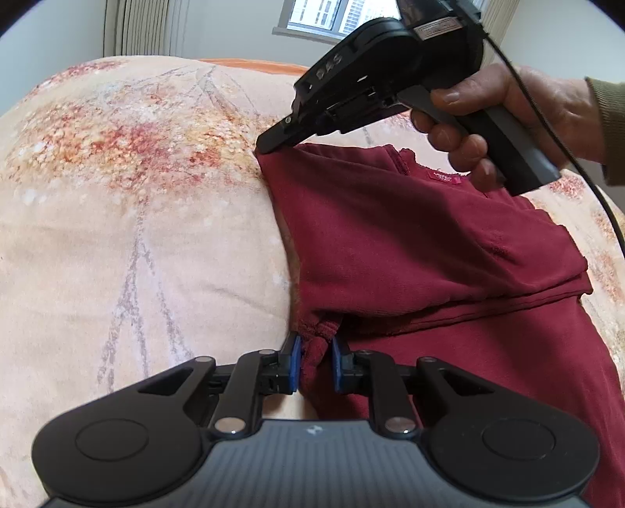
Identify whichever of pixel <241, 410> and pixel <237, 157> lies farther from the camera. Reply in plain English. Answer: Between pixel <241, 410> and pixel <237, 157>, the greater distance from the camera belongs to pixel <237, 157>.
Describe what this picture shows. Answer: A black two-fingered gripper holds the edge of a dark red garment lying on a pale, floral-patterned fabric surface, while a hand holding another black gripping device with a cable reaches in from the upper right.
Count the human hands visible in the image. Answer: There is one human hand visible.
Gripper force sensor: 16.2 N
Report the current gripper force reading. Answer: The gripper force reading is 16.2 N.
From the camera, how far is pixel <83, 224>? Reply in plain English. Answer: Looking through the camera, pixel <83, 224> is about 135 mm away.
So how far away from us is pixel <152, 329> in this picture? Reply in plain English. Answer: Pixel <152, 329> appears at a camera distance of 121 mm.
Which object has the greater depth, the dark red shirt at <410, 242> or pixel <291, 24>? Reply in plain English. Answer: Between the dark red shirt at <410, 242> and pixel <291, 24>, the more distant from the lens is pixel <291, 24>.
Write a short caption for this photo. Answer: Two grippers handling a dark red garment
